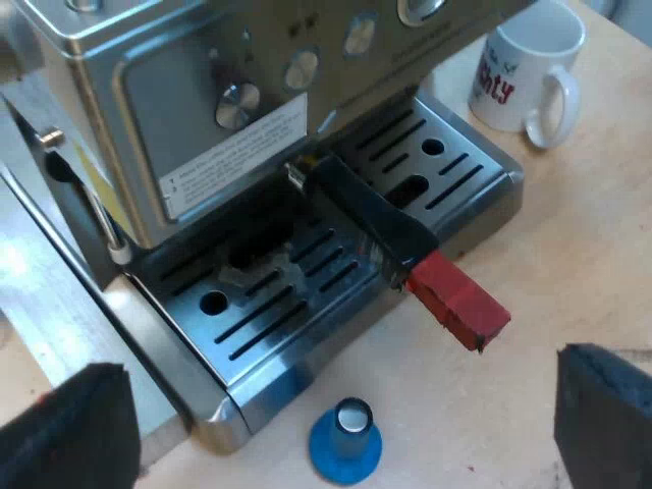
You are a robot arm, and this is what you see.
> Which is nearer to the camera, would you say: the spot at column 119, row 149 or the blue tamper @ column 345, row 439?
The spot at column 119, row 149.
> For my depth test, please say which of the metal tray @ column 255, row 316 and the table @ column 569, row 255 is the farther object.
The table.
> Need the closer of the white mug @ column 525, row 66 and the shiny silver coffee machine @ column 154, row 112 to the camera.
The shiny silver coffee machine.
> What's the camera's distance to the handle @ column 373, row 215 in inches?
11.7 inches.
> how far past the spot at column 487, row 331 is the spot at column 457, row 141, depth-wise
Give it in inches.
9.6 inches.
